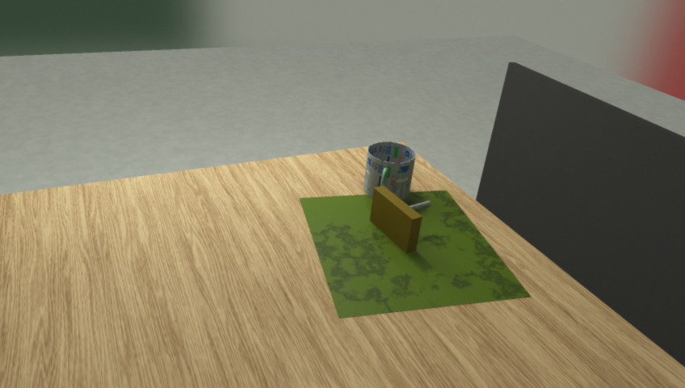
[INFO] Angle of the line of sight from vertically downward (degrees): 60
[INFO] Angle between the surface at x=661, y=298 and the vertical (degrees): 0
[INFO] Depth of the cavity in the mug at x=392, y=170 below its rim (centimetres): 8
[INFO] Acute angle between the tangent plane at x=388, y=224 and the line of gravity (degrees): 0
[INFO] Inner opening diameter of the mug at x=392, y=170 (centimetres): 10
